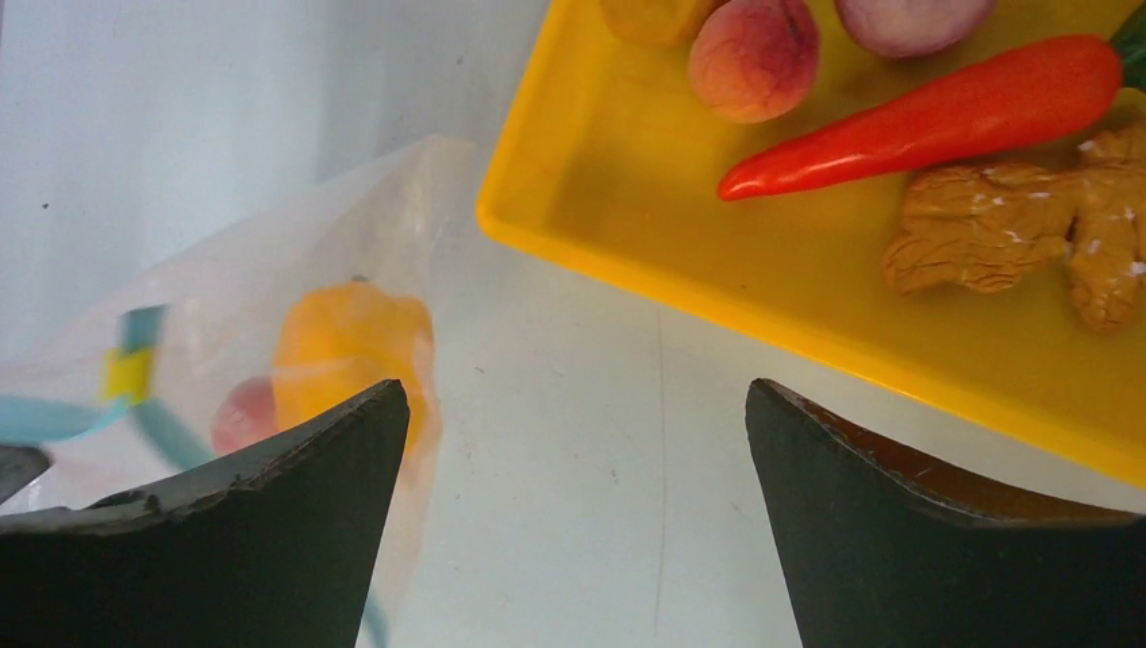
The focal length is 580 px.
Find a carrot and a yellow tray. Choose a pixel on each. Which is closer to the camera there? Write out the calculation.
Carrot: at (1025, 97), depth ≈ 25.7 cm
Yellow tray: at (614, 155), depth ≈ 35.9 cm
Depths: 25.7 < 35.9
Closer: carrot
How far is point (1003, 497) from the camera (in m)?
0.07
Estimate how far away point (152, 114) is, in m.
0.50
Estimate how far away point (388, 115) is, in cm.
41.8
